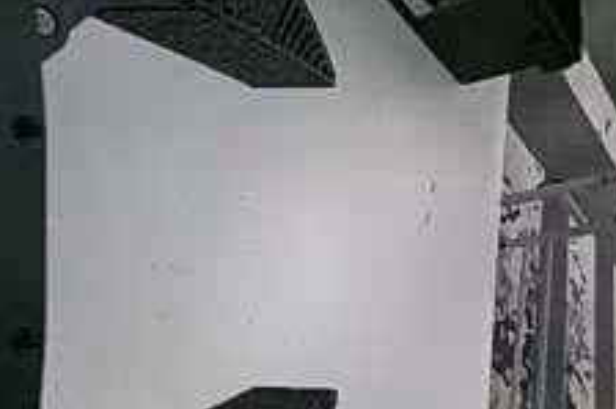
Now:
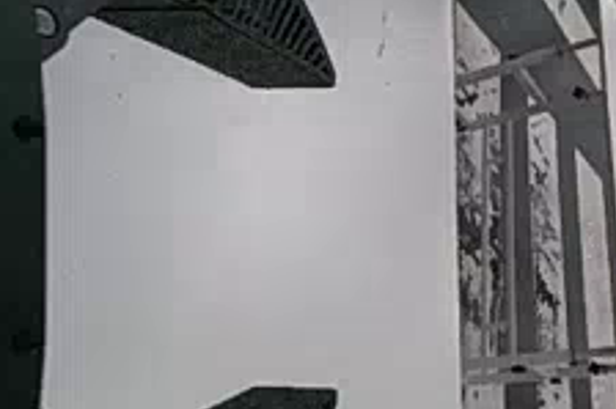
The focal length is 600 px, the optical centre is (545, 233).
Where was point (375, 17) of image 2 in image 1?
[425, 189]
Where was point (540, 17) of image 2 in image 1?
[586, 137]
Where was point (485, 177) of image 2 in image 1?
[522, 294]
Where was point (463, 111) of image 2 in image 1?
[505, 228]
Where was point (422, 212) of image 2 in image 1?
[453, 389]
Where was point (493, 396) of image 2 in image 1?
out of view
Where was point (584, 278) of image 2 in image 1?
out of view
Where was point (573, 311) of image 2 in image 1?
out of view
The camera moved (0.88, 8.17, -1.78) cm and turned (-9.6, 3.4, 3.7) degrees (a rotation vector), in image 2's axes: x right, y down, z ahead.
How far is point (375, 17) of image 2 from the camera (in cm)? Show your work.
Match in image 1: (425, 189)
Lens distortion: small
With the camera's turn undone = (425, 189) rotated by (9.6, -3.4, -3.7) degrees = (378, 94)
Parallax in y = 94 - 17 = 77 px
Pixels from centre = 94 - 233 = -139 px
Depth = (focal length * move down - pixels from centre * move ahead) / parallax = (600 * 8.17 - (-139) * (-1.78)) / 77 = (4902 - 247.42) / 77 = 4654.58 / 77 = 60.4 cm
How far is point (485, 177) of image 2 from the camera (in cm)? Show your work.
Match in image 1: (522, 294)
Lens distortion: small
With the camera's turn undone = (522, 294) rotated by (9.6, -3.4, -3.7) degrees = (487, 196)
Parallax in y = 196 - 177 = 19 px
Pixels from centre = 196 - 233 = -37 px
Depth = (focal length * move down - pixels from centre * move ahead) / parallax = (600 * 8.17 - (-37) * (-1.78)) / 19 = (4902 - 65.86) / 19 = 4836.14 / 19 = 254.5 cm
